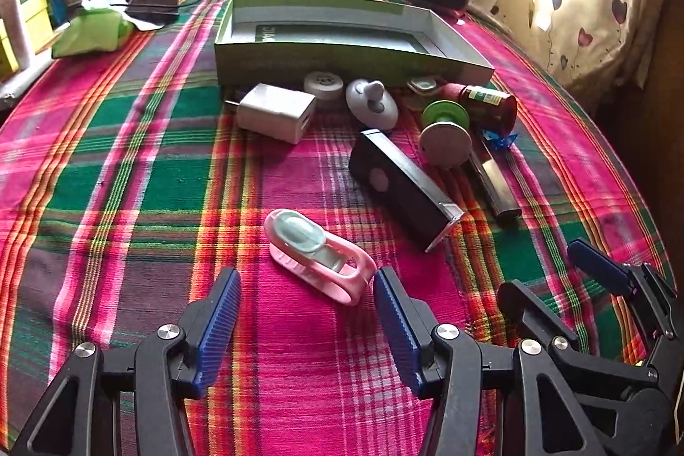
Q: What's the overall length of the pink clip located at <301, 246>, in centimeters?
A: 5 cm
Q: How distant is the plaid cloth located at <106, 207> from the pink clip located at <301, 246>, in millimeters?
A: 117 mm
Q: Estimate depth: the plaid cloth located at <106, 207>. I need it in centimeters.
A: 14 cm
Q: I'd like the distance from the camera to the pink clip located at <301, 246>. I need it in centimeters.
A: 12 cm
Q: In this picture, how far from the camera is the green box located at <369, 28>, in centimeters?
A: 31 cm
